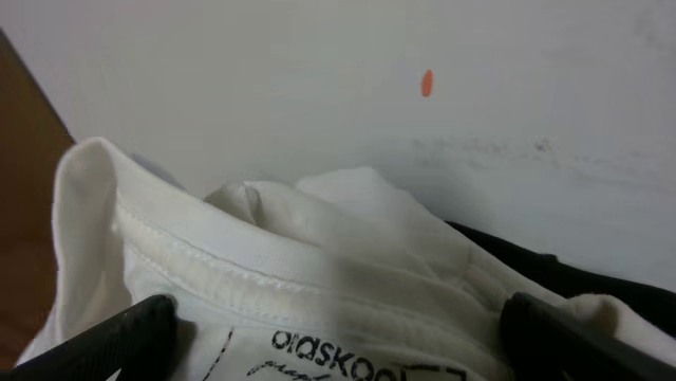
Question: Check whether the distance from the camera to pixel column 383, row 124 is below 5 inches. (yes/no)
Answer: No.

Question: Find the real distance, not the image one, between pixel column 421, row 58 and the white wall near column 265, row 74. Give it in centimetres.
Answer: 9.1 centimetres.

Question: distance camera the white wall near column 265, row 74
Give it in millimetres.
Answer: 197 millimetres.

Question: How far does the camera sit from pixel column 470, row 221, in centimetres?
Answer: 19.3 centimetres.

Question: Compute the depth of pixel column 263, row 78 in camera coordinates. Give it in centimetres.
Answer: 20.0 centimetres.

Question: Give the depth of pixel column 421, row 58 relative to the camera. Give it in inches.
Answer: 6.1 inches.

